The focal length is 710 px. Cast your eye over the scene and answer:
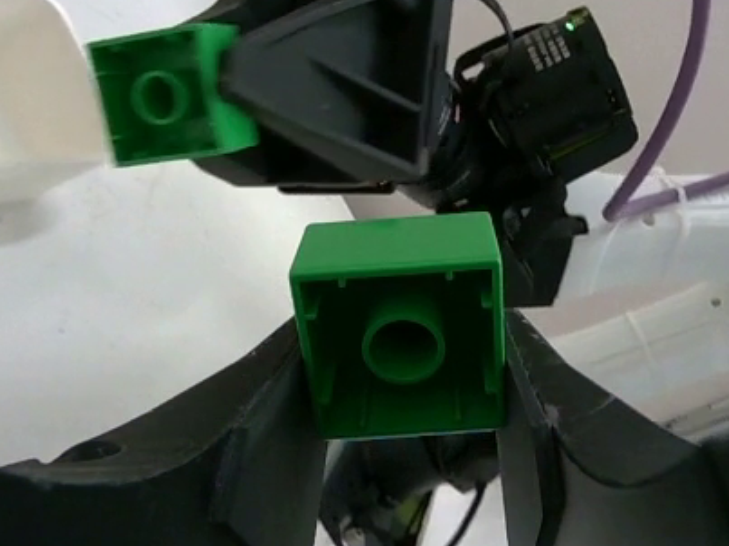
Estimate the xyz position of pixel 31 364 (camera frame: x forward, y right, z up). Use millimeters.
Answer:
(357, -156, -43)

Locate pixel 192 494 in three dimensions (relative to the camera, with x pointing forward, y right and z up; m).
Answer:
(0.066, -0.015, -0.020)

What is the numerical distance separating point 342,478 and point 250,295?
0.501ft

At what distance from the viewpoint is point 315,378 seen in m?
0.12

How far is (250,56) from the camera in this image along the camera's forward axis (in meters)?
0.18

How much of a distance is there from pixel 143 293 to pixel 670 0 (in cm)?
59.0

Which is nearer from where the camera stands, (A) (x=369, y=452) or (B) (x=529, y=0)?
(A) (x=369, y=452)

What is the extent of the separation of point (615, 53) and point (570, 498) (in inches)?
29.34

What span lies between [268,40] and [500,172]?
0.18 metres

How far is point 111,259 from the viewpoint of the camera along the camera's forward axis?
433mm

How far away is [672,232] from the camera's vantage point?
0.37 m

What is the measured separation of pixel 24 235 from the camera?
383 millimetres

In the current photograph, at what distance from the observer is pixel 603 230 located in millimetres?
363

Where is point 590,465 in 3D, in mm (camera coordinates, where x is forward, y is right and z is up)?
(66, 22, -18)

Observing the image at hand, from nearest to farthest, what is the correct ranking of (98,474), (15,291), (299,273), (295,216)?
(98,474), (299,273), (15,291), (295,216)

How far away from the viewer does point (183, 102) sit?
0.18 m

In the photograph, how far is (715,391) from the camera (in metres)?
0.77

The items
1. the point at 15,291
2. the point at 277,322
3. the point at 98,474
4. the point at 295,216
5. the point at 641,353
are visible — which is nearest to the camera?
the point at 98,474

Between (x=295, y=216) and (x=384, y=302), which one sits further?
(x=295, y=216)

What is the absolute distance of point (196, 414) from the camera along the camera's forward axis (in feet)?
0.30

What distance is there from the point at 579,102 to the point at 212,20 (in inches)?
6.35

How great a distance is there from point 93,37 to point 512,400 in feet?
1.59
